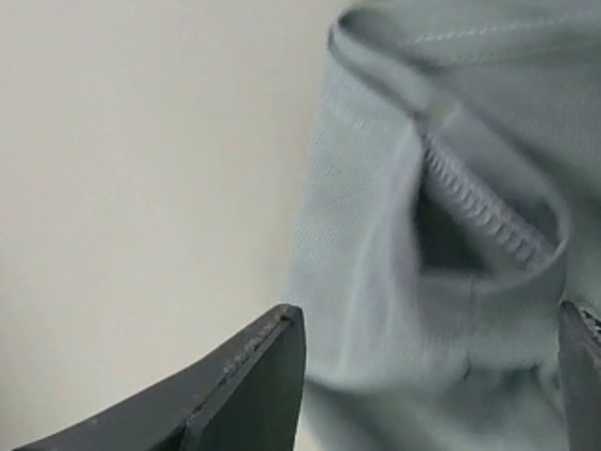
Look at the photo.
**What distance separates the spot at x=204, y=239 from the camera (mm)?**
259 mm.

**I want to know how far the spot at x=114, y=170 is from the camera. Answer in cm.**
28.2 cm.

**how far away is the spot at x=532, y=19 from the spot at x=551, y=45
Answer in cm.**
0.8 cm.

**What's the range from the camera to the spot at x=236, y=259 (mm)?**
251 mm.

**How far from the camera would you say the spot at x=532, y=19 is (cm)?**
16.8 cm.

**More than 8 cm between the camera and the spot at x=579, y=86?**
Yes.

